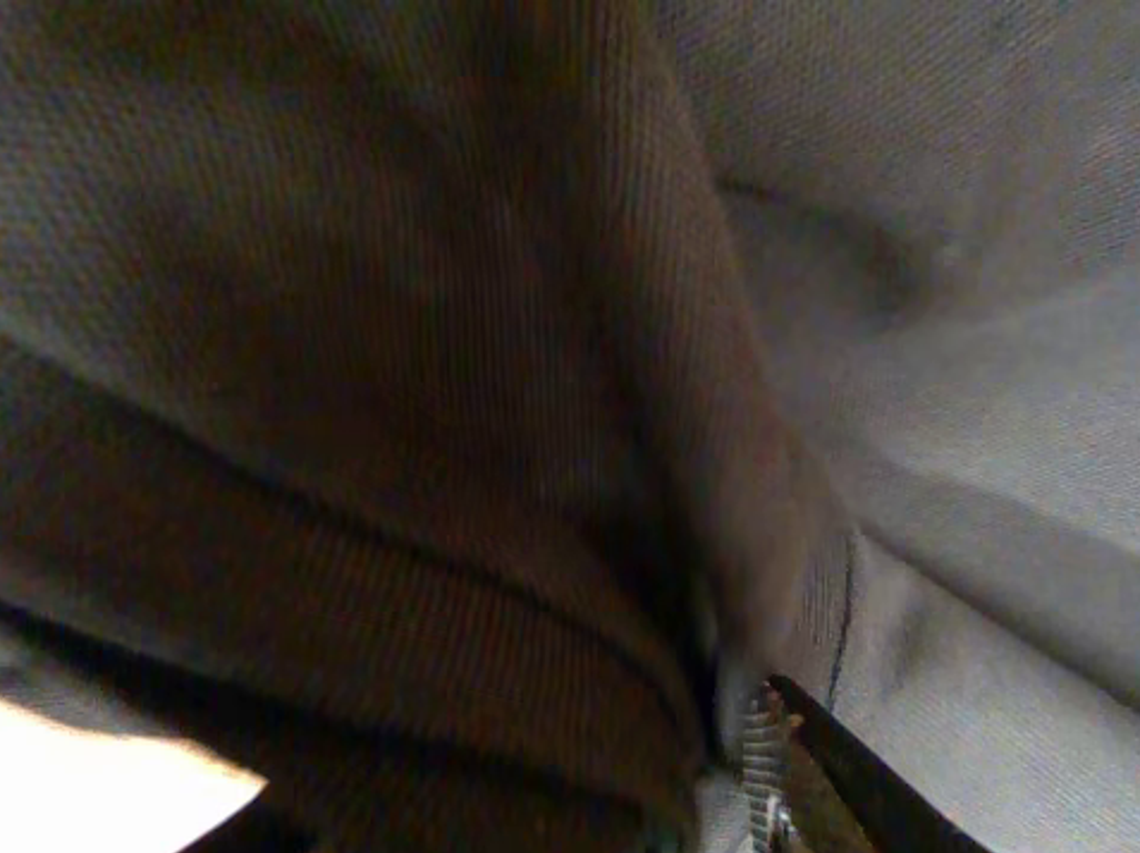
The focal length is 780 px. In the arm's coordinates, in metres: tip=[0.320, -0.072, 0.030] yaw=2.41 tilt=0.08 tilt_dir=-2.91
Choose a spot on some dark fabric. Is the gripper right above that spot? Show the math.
Dark fabric: at (304, 407)
Spot straight below the gripper: (587, 550)
Offset right in the picture ~ -0.030 m
Offset up in the picture ~ 0.039 m
Picture right, in the arm's axes = (cos(yaw), sin(yaw)) = (cos(2.41), sin(2.41)) = (-0.744, 0.668)
Picture up, in the arm's axes = (-sin(yaw), cos(yaw)) = (-0.668, -0.744)
Move = offset right * picture right + offset up * picture up = -0.030 * (-0.744, 0.668) + 0.039 * (-0.668, -0.744) = (-0.004, -0.049) m
New position = tip + move = (0.320, -0.072) + (-0.004, -0.049) = (0.316, -0.121) m
Distance to move = sqrt((-0.004)**2 + (-0.049)**2) = 0.049 m
Lined up (within 0.02 m)? 0.049 >= 0.02, so no
